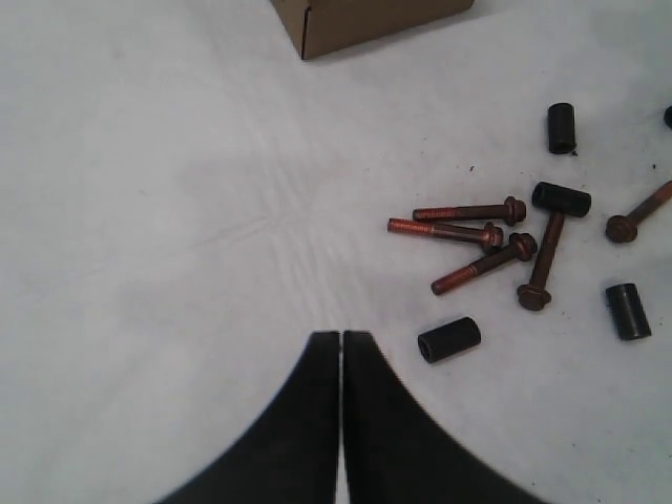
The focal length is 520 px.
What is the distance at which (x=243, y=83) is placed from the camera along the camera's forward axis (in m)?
0.358

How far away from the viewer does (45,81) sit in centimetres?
34.0

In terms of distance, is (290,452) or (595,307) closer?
(290,452)

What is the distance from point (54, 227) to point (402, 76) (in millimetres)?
250

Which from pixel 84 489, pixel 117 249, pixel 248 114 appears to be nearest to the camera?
pixel 84 489

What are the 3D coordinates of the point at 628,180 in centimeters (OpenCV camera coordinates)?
(20.4, -3.5, 36.6)

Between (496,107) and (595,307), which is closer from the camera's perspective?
(595,307)

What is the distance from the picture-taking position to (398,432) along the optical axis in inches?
3.00

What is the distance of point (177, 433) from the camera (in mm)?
274

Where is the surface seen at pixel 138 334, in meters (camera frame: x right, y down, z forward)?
(-0.110, 0.058, 0.289)

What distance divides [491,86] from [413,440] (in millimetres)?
352

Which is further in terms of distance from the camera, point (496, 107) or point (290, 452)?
point (496, 107)

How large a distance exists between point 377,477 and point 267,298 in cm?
24.5

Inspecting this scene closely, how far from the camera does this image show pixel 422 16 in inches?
15.17

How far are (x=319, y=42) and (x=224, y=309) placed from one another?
192 mm

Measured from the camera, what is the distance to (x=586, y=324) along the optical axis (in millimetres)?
323

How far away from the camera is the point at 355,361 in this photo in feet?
0.326

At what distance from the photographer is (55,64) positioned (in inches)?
13.59

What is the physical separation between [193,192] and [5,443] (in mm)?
164

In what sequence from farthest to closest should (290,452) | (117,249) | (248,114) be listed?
(248,114)
(117,249)
(290,452)

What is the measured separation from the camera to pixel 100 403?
0.901 ft

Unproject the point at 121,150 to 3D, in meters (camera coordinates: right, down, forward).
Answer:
(-0.136, -0.050, 0.329)
